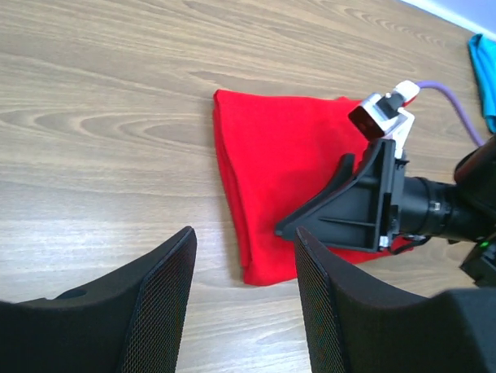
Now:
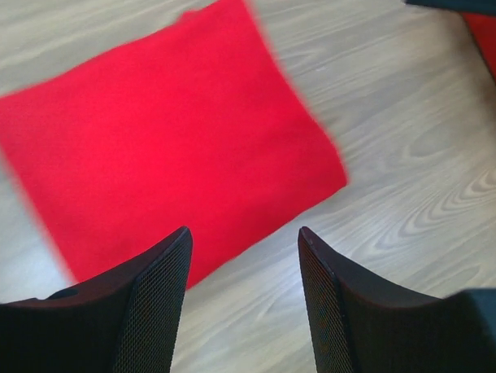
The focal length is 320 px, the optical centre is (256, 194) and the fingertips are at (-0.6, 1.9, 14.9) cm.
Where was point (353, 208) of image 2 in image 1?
[406, 274]
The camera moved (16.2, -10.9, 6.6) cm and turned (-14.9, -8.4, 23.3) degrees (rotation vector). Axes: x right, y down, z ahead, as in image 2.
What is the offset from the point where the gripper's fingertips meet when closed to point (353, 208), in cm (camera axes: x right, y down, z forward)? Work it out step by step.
Match in image 1: (406, 274)
Lens distortion: small
Without the rotation = (406, 274) rotated by (14.9, 8.4, -23.3) degrees = (470, 114)
Parallax in x = 470 - 353 = 117 px
Pixels from centre = 470 - 256 = 214 px
Depth = (focal length · move right - pixels from centre · move ahead) / parallax = (320 · 16.2 - 214 · 6.6) / 117 = (5184 - 1412.4) / 117 = 3771.6 / 117 = 32.2 cm
Right of the camera = (x - centre x) · depth / focal length = (353 - 256) · 32.2 / 320 = 9.8 cm
Down from the camera = (y - centre y) · depth / focal length = (208 - 194) · 32.2 / 320 = 1.4 cm
Offset = (right, down, depth) - fingertips = (9.8, 1.4, 32.2) - (-0.6, 1.9, 14.9) = (10.4, -0.5, 17.3) cm
Between the fingers? no
